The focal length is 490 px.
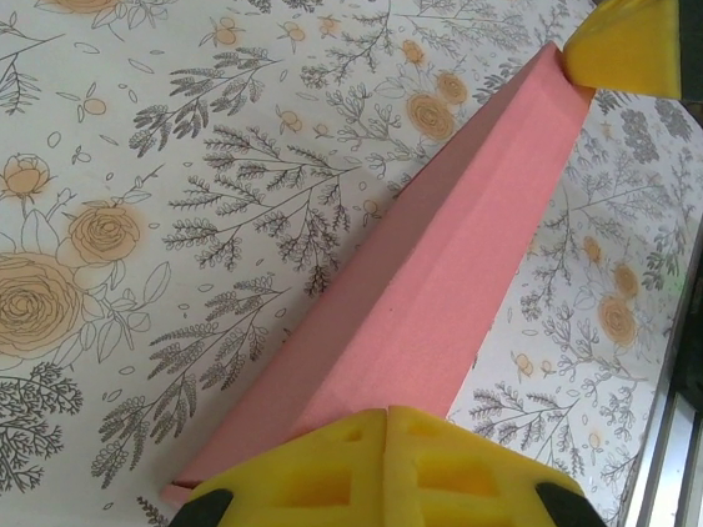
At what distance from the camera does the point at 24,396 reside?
0.184 meters

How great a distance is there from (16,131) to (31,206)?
0.036 m

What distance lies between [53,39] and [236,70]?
88mm

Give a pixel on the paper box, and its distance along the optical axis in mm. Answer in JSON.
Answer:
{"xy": [445, 279], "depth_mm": 126}

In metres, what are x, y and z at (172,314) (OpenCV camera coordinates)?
(-0.078, 0.022, 0.217)

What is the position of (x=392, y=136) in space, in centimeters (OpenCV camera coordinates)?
(2.7, -8.2, 31.3)

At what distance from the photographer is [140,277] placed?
0.709 feet

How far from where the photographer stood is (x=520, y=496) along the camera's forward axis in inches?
2.37

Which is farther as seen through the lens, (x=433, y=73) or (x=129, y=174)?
(x=433, y=73)

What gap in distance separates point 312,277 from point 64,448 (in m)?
0.126

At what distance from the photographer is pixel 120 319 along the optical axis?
0.679ft

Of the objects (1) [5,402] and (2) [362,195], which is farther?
(2) [362,195]

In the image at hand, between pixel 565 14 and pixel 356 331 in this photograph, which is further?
pixel 565 14

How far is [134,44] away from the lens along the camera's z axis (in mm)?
254

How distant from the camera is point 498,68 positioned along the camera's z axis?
0.397m

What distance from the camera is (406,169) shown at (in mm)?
309

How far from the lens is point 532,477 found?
64 mm

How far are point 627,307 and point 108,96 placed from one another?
0.369m
